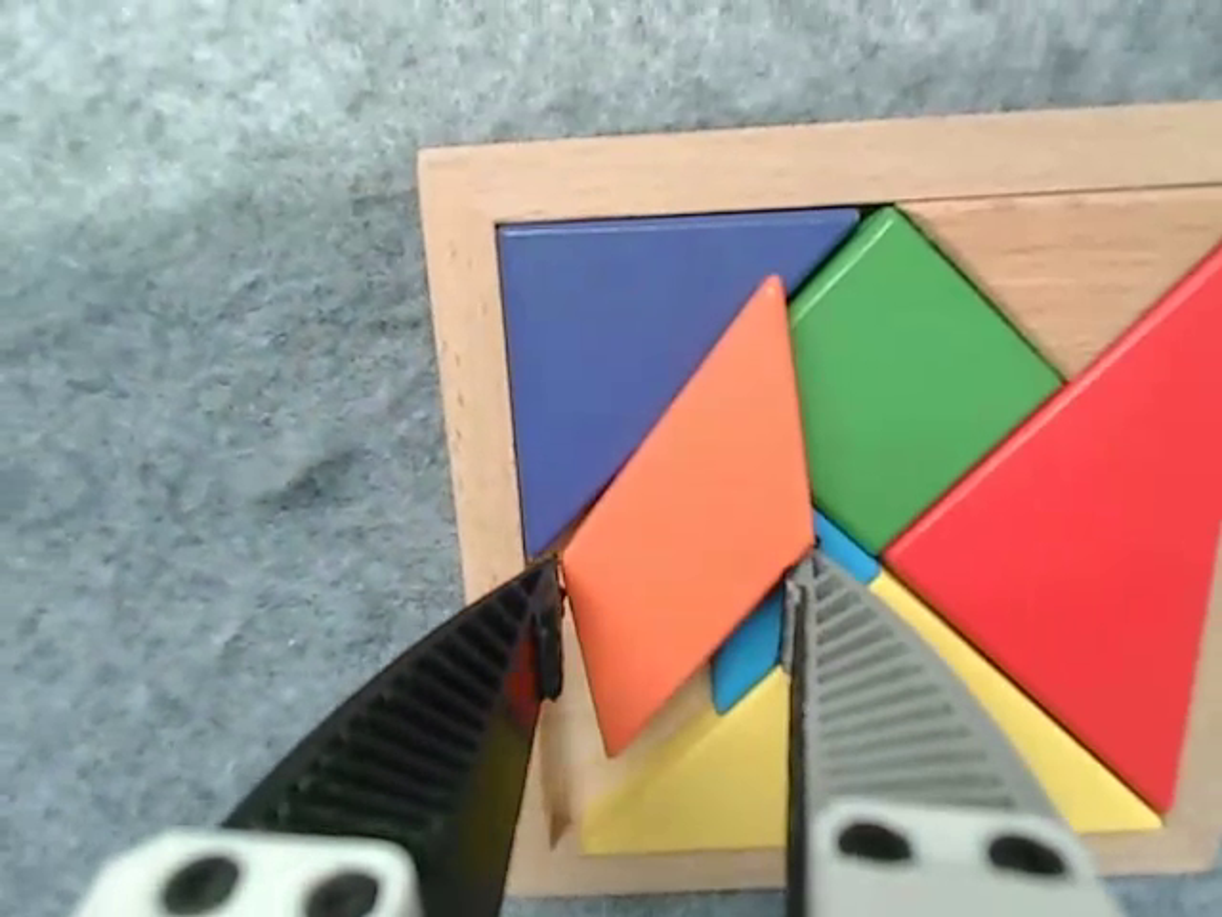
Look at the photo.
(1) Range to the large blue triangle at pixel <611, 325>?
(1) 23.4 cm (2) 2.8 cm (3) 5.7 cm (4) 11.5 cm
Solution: 4
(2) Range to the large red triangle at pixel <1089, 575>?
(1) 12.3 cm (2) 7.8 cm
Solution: 1
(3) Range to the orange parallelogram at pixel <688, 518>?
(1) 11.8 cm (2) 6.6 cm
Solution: 1
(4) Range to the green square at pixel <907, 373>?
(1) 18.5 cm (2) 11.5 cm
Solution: 2
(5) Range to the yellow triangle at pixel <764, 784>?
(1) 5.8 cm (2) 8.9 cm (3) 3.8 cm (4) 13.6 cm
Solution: 4
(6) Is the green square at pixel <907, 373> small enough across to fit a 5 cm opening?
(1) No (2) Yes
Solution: 2
